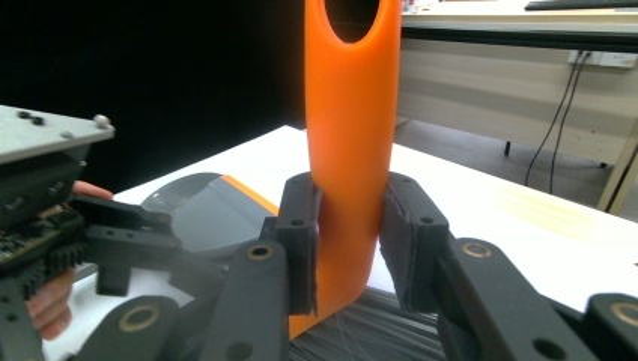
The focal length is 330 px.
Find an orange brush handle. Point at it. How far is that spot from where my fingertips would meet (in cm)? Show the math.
Where the fingertips would meet: pixel (344, 198), depth ≈ 11.2 cm
Orange brush handle: pixel (351, 69), depth ≈ 7.4 cm
Ahead = object depth - fingertip depth = 7.4 - 11.2 = -3.8 cm
Right of the fingertips ≈ -0.1 cm
Down from the fingertips ≈ -3.1 cm
Total distance = √(ahead² + right² + down²) = √((-3.8)² + (-0.1)² + (-3.1)²) = 4.9 cm
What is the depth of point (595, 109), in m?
1.121
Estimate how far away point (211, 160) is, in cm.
55.0
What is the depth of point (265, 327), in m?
0.048
